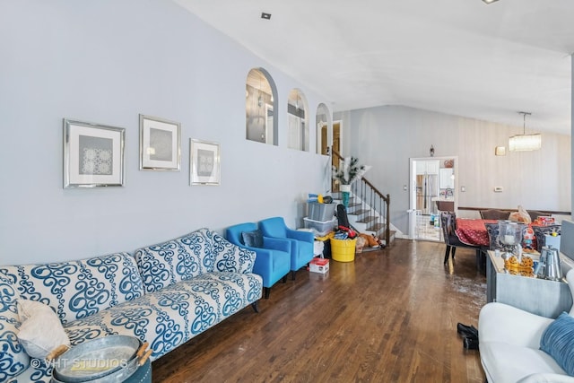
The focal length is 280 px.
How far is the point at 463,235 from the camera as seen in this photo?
4.49m

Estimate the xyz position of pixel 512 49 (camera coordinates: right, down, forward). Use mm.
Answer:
(2252, -1415, 2787)

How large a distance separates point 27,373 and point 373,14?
3742 mm

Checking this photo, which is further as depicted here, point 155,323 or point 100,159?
point 100,159

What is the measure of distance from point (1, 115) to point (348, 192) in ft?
17.9

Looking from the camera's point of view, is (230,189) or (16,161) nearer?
(16,161)

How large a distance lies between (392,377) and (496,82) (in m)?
3.89

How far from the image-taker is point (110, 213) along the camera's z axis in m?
2.46

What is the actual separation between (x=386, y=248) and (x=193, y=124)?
4.82 meters

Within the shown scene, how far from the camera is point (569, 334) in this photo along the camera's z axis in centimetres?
148

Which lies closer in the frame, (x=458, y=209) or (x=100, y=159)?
(x=100, y=159)

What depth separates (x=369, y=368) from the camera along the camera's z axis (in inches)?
83.7

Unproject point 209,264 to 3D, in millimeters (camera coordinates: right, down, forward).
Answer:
(-852, 797, 3064)

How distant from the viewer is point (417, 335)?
2.59m

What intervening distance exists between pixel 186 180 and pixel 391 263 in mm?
3785

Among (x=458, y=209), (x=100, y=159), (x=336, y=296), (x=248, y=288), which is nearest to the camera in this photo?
(x=100, y=159)

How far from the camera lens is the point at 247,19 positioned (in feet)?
10.5

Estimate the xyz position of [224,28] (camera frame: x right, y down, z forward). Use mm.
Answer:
(-767, -2010, 3438)

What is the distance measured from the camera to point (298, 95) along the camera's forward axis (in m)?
5.81

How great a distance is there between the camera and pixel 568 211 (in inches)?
225

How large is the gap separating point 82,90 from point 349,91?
16.2 ft

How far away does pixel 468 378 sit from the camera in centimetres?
200

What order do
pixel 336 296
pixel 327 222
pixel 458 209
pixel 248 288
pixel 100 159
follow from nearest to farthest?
pixel 100 159
pixel 248 288
pixel 336 296
pixel 327 222
pixel 458 209
